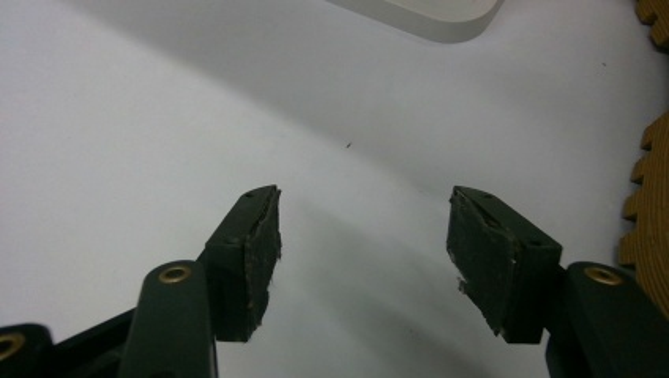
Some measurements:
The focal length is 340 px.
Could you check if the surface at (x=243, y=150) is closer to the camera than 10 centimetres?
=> No
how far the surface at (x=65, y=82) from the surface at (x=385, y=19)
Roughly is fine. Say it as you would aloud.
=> Sixteen centimetres
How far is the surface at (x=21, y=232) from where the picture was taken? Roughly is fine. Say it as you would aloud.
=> Fourteen centimetres
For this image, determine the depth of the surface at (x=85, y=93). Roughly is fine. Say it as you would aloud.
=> Seventeen centimetres
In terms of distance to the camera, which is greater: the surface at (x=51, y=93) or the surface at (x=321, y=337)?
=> The surface at (x=51, y=93)
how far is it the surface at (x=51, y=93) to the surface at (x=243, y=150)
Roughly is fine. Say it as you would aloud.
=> Eleven centimetres
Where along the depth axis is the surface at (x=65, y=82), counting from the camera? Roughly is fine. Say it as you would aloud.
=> Seventeen centimetres
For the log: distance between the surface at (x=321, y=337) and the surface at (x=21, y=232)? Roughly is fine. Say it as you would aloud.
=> Thirteen centimetres
